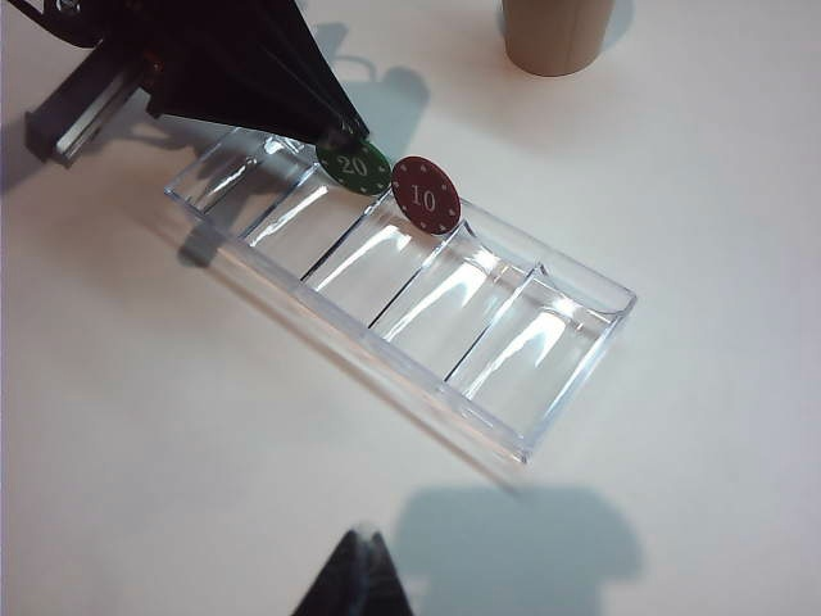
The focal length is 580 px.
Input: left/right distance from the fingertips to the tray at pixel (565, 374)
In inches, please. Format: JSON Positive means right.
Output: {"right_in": 2.6}
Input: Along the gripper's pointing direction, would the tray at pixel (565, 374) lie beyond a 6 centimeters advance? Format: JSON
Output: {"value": true}
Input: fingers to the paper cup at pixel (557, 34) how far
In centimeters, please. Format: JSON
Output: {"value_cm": 27.0}
